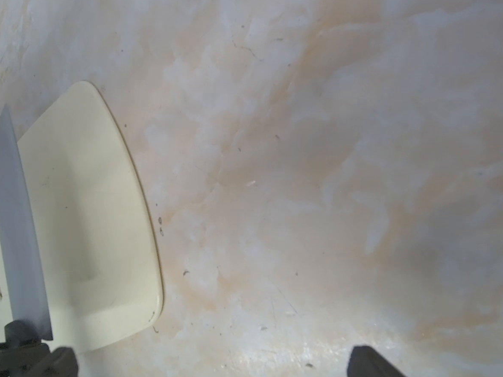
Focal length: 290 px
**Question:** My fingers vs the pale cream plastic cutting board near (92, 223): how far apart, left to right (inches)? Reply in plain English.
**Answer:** From here, 3.8 inches left.

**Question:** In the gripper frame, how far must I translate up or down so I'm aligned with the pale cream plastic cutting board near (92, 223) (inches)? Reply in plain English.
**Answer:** The gripper should go 1.6 inches down.

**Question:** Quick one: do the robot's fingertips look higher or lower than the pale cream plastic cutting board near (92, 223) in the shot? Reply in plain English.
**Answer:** In the shot, the robot's fingertips appear lower than the pale cream plastic cutting board near (92, 223).

